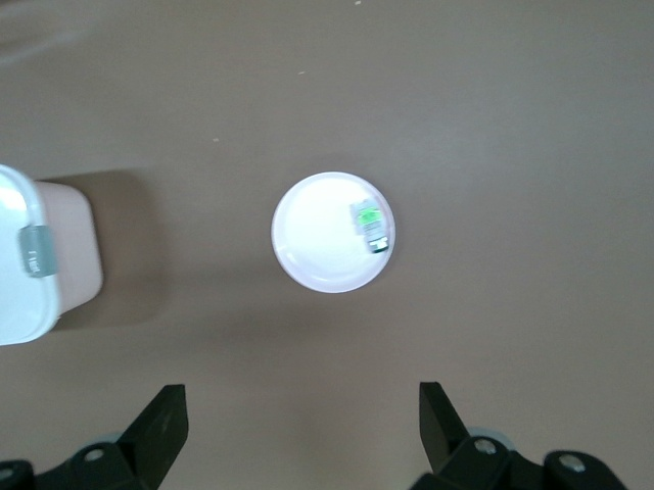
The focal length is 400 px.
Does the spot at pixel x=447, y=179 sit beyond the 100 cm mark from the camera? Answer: No.
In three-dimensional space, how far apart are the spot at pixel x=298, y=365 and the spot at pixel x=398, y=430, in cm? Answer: Around 19 cm.
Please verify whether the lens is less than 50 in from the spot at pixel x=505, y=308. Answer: Yes.
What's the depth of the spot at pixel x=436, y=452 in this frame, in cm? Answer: Roughly 13 cm from the viewpoint.
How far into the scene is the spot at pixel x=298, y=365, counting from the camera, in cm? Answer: About 65 cm.
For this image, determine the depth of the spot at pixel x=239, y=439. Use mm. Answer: Maybe 676 mm.
